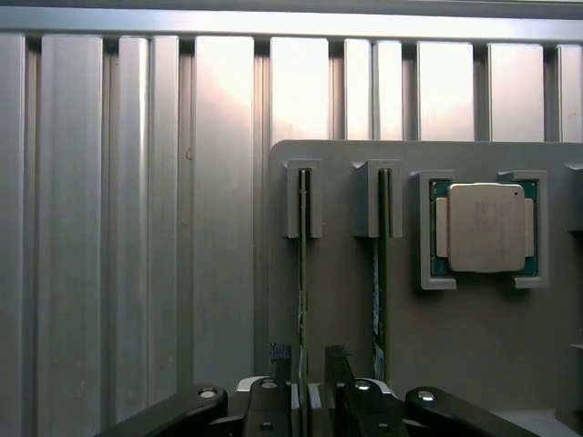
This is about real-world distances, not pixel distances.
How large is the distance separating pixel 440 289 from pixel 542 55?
5.70 inches

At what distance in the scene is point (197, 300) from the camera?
0.19m

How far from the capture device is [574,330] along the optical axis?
0.615 ft

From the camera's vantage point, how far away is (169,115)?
189 mm

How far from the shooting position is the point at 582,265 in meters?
0.19

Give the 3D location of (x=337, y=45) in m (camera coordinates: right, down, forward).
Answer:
(0.026, -0.097, 0.195)

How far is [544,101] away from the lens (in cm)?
19.9

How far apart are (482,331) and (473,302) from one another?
1.6cm

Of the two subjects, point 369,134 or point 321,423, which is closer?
point 321,423

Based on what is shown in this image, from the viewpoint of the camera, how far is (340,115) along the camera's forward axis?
0.19 meters

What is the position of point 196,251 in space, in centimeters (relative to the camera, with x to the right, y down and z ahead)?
(-4.9, 1.5, 18.6)

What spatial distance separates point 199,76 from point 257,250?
0.320 ft

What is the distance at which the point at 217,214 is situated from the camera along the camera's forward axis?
187 millimetres

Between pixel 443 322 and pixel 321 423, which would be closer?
pixel 321 423

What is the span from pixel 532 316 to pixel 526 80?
12.8cm

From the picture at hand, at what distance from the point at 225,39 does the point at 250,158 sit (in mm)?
66

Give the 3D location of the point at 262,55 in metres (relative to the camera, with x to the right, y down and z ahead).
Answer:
(-0.015, -0.090, 0.194)

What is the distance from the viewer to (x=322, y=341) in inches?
7.11

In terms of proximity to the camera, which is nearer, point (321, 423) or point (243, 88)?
point (321, 423)

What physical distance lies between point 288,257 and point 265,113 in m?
0.08

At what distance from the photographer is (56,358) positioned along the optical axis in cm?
18.2
